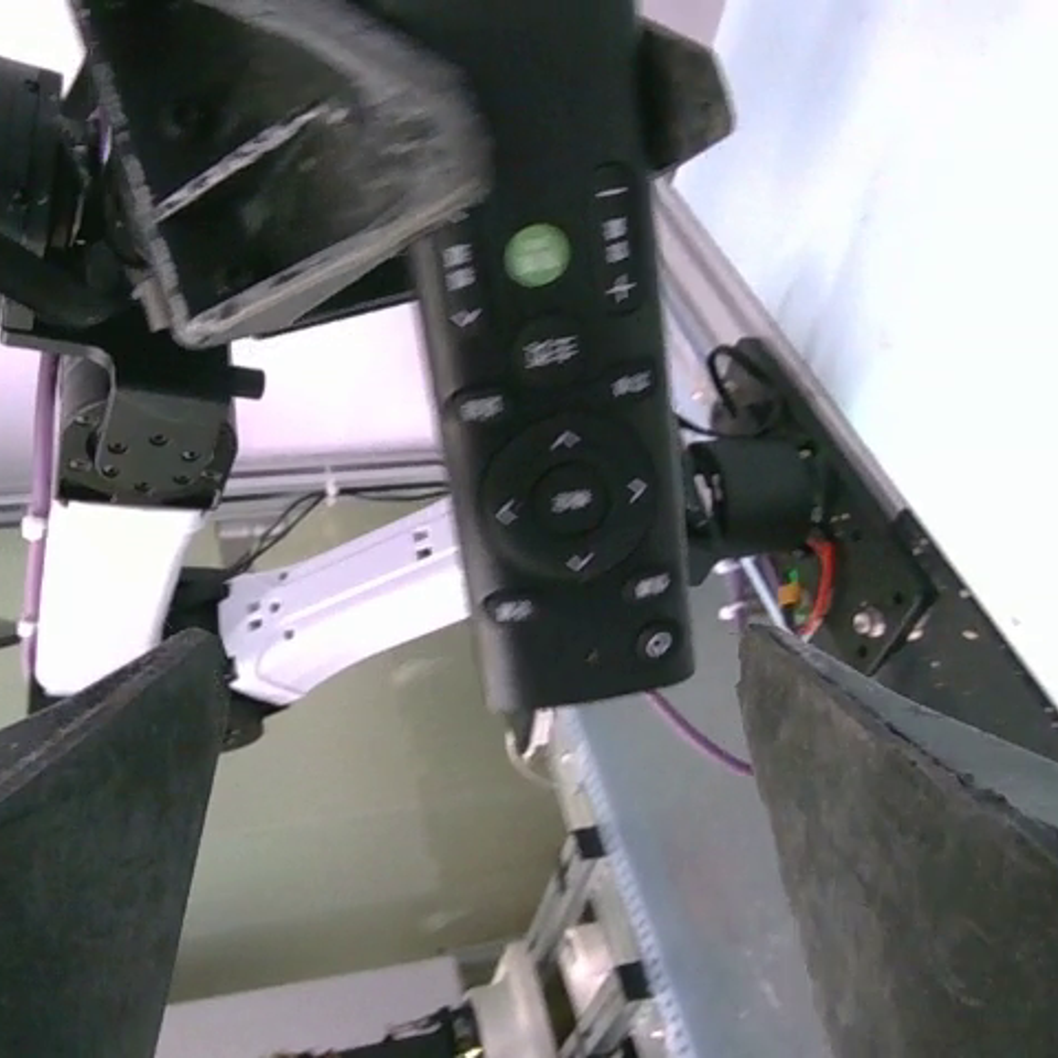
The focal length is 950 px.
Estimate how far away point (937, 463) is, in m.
0.42
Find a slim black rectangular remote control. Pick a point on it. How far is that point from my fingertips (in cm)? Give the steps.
Where the fingertips would meet: pixel (482, 642), depth: about 14.9 cm
Slim black rectangular remote control: pixel (538, 274), depth: about 14.3 cm
Forward = object depth - fingertip depth = 14.3 - 14.9 = -0.6 cm
Right of the fingertips: about 0.9 cm
Down from the fingertips: about -5.6 cm
Distance = sqrt(forward^2 + right^2 + down^2) = sqrt((-0.6)^2 + 0.9^2 + (-5.6)^2) = 5.7 cm
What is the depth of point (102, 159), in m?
0.25
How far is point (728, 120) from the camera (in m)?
0.14
